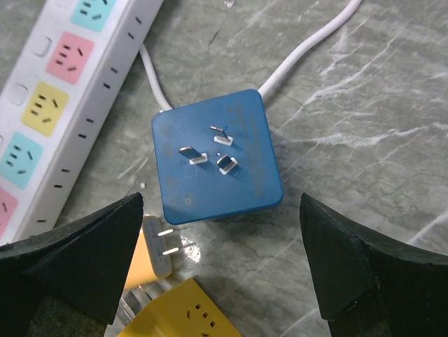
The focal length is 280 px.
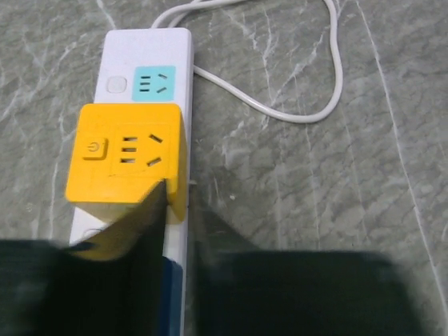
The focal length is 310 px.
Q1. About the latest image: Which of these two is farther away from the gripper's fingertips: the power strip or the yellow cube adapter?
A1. The power strip.

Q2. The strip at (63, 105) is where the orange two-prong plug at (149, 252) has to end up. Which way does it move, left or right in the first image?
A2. Left.

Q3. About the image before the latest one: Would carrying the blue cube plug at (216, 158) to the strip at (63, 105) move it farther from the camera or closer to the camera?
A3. Farther.

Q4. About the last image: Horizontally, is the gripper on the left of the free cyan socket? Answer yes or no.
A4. No.

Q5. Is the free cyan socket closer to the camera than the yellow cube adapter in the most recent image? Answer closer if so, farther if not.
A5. Farther.

